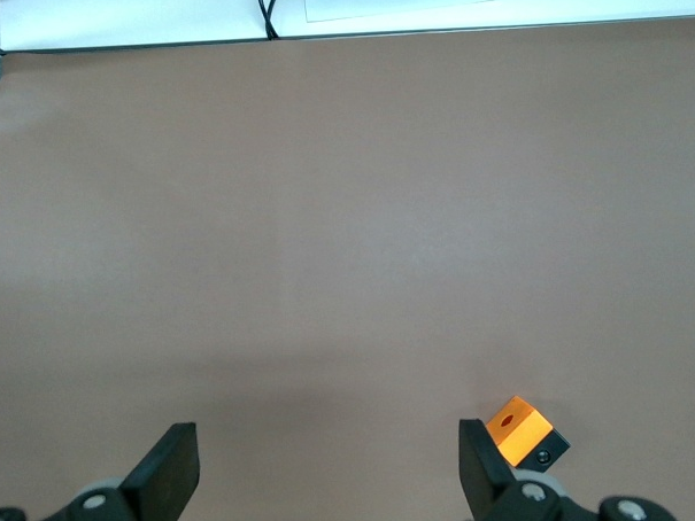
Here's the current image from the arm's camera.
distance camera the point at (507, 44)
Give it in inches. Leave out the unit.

26

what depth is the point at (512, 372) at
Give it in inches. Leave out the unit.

25

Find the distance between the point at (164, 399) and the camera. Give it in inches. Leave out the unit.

25

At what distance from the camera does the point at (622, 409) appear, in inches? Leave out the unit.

24

